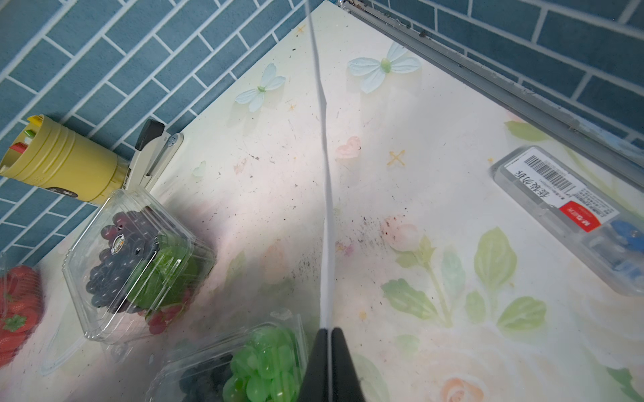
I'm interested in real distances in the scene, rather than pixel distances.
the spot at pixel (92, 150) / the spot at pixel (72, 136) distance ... 1.3 inches
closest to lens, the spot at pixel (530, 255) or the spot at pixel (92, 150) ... The spot at pixel (530, 255)
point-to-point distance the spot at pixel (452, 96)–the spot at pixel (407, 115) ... 2.2 inches
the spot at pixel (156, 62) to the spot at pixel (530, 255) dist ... 25.3 inches
